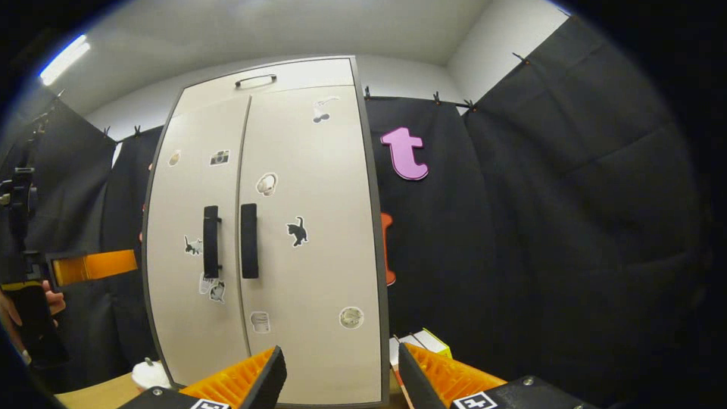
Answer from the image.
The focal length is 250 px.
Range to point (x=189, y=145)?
About 45.9 centimeters
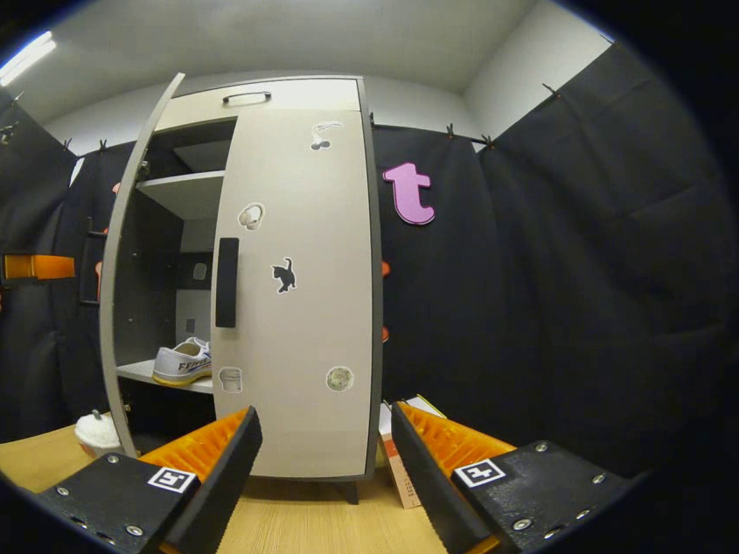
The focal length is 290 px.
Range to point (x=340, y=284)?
About 42.8 centimeters
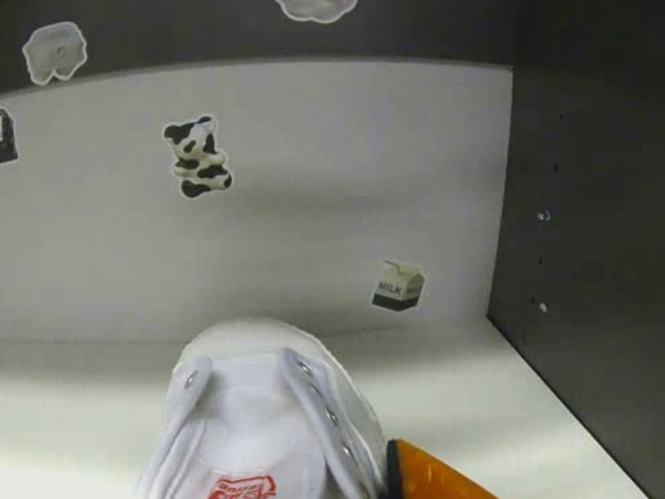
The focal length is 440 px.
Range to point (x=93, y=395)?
About 24.9 centimeters
